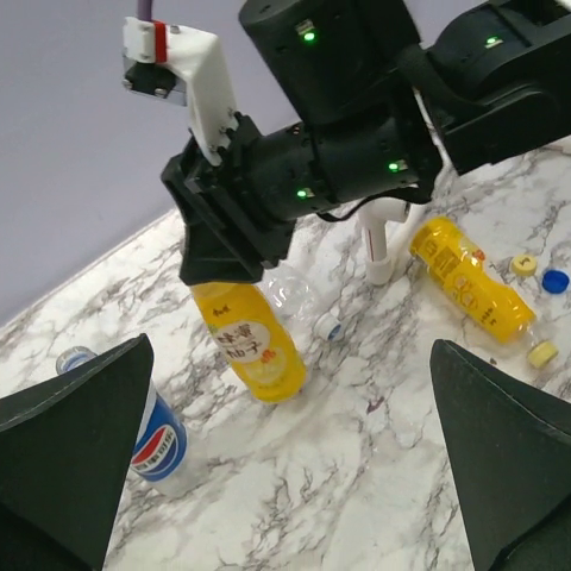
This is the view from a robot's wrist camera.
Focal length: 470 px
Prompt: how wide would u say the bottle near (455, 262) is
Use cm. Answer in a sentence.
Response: In reality, the bottle near (455, 262) is 5.2 cm wide.

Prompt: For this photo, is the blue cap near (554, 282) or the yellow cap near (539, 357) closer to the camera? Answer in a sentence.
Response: When the blue cap near (554, 282) and the yellow cap near (539, 357) are compared by distance to the camera, the closer is the yellow cap.

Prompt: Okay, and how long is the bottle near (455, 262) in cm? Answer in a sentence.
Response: Based on the photo, the length of the bottle near (455, 262) is estimated at 21.4 cm.

